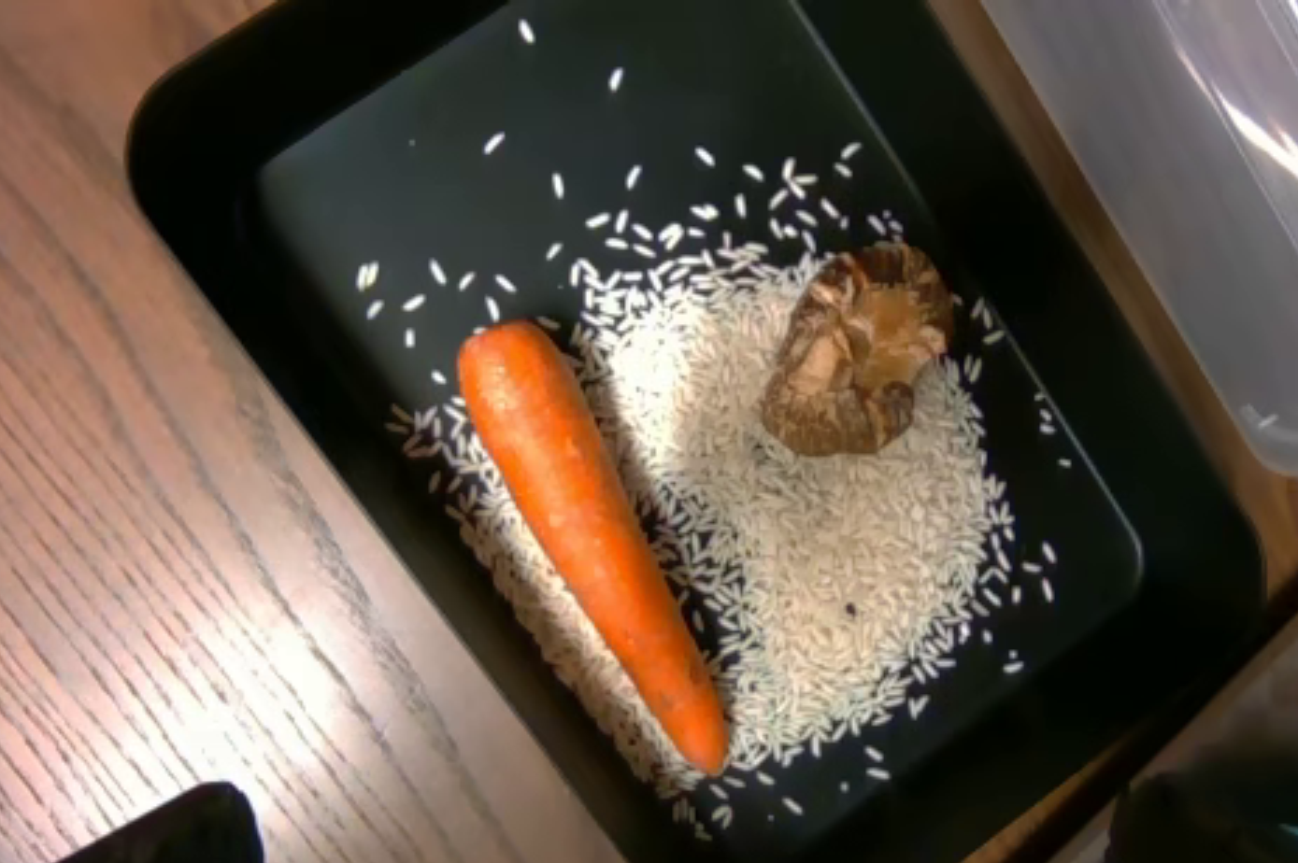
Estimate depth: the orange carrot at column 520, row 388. roughly 22.5 centimeters
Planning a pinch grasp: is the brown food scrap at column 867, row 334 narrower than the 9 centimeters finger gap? yes
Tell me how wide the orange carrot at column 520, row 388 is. roughly 2.3 centimeters
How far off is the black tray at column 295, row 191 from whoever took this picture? roughly 24.5 centimeters
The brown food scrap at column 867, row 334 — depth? roughly 24.6 centimeters
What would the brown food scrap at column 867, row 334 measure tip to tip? roughly 6.2 centimeters
